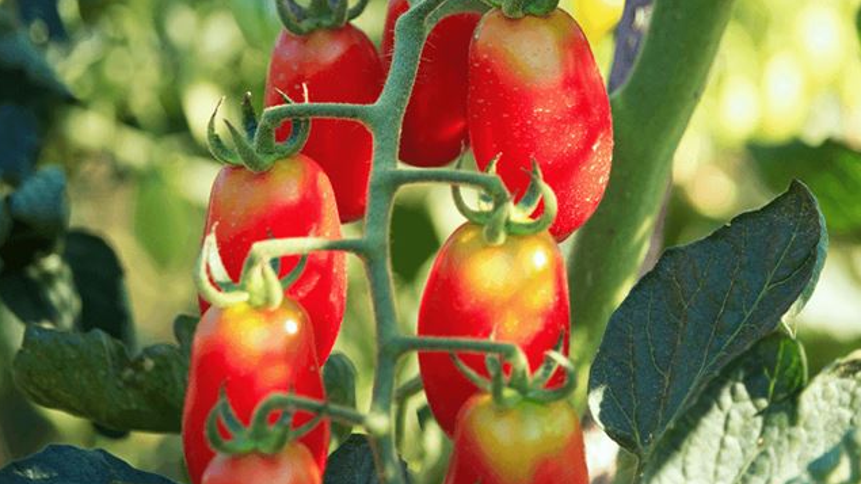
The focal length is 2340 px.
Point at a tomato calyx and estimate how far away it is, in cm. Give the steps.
Location: (522, 377)
Edge pixels: (457, 369), (576, 378)
Size in the image = sqrt((576 - 457)^2 + (378 - 369)^2) = 119 px
Real size ≈ 2.3 cm
Depth = focal length * real size / size in the image = 2340 * 2.3 / 119 = 45.2 cm
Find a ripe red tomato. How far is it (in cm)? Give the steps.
Location: (541, 110)
Edge pixels: (498, 10), (579, 227)
Size in the image = sqrt((579 - 498)^2 + (227 - 10)^2) = 232 px
Real size ≈ 5.0 cm
Depth = focal length * real size / size in the image = 2340 * 5.0 / 232 = 50.4 cm
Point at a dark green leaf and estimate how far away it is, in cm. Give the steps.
Location: (703, 315)
Edge pixels: (599, 423), (814, 201)
Size in the image = sqrt((814 - 599)^2 + (423 - 201)^2) = 309 px
Real size ≈ 6.6 cm
Depth = focal length * real size / size in the image = 2340 * 6.6 / 309 = 50.0 cm
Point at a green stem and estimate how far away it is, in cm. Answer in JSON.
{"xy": [659, 82], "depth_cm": 56.7}
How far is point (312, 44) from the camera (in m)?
0.522
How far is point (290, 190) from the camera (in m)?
0.481
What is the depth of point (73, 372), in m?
0.549
